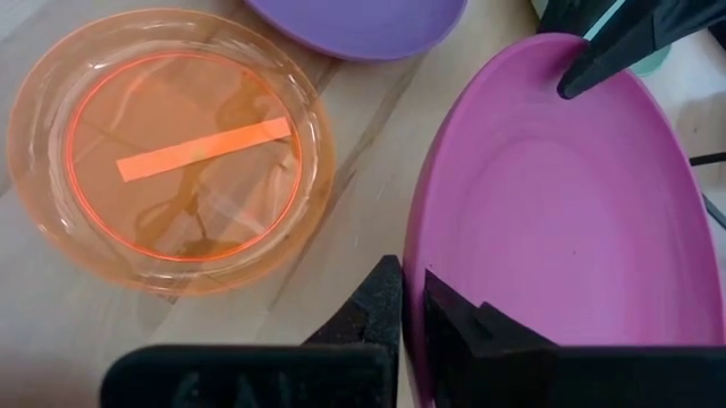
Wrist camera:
Operator: Need depth of the spot at pixel (330,328) from the camera. Round it.
Robot: About 0.07 metres
Operator: Does the spot at pixel (92,90) appear closer to the camera than the spot at pixel (236,25) in this picture?
Robot: Yep
Operator: What's the depth to the spot at pixel (422,86)? Round it.
Robot: About 0.28 metres
Operator: Please tell me the depth of the spot at pixel (331,296) as seen from the camera. Round it.
Robot: About 0.23 metres
Operator: Report the depth value at the spot at pixel (13,332). Round it.
Robot: About 0.17 metres
